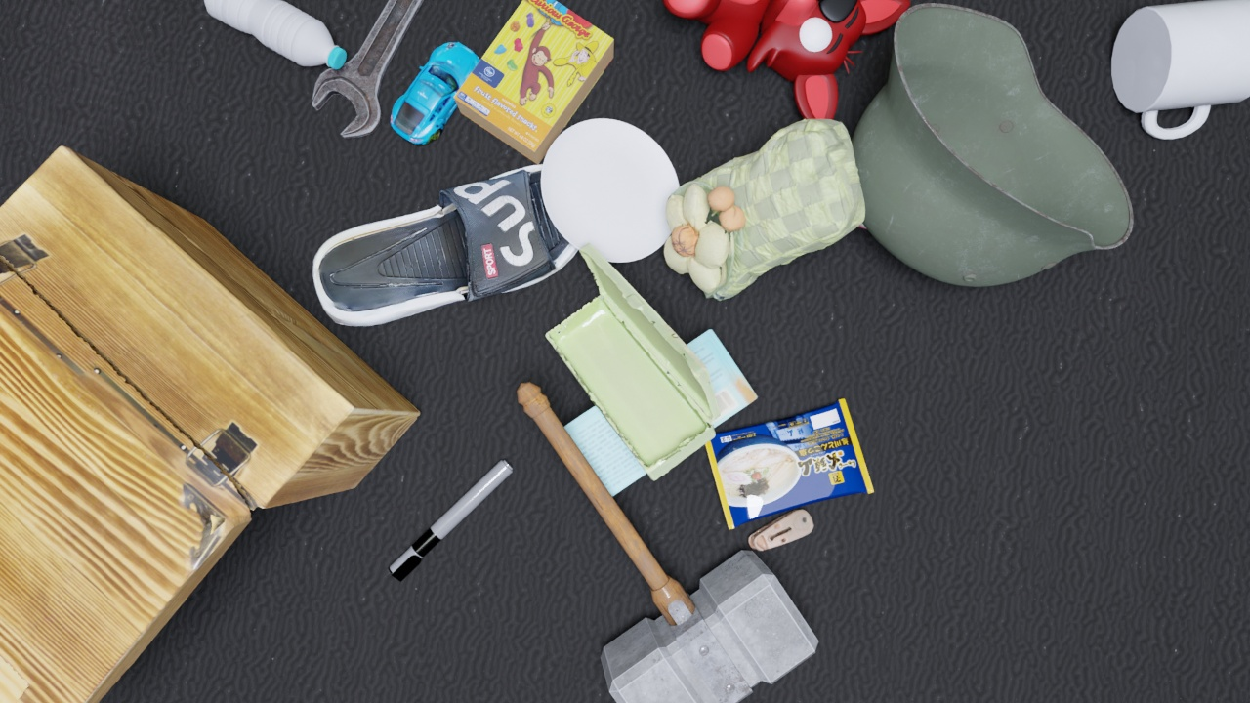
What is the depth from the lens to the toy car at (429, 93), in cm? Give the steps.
Edge pixels: (465, 45), (403, 138)
Actual span across the view ≈ 10.3 cm
Span in pixels = √((465 − 403)² + (138 − 45)²) = 112 px
Focal length ≈ 900 px
Distance from the camera = focal length × actual span / span in pixels = 900 × 10.3 / 112 = 82.8 cm
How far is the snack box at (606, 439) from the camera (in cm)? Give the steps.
Edge pixels: (588, 461), (735, 362)
Actual span across the view ≈ 15.7 cm
Span in pixels = √((735 − 588)² + (461 − 362)²) = 177 px
Distance from the camera = focal length × actual span / span in pixels = 900 × 15.7 / 177 = 79.8 cm
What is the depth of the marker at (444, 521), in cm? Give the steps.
Edge pixels: (393, 576), (508, 462)
Actual span across the view ≈ 14.5 cm
Span in pixels = √((508 − 393)² + (576 − 462)²) = 162 px
Distance from the camera = focal length × actual span / span in pixels = 900 × 14.5 / 162 = 80.6 cm
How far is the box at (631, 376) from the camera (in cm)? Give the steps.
Edge pixels: (579, 250), (714, 429)
Actual span across the view ≈ 18.5 cm
Span in pixels = √((714 − 579)² + (429 − 250)²) = 224 px
Distance from the camera = focal length × actual span / span in pixels = 900 × 18.5 / 224 = 74.3 cm
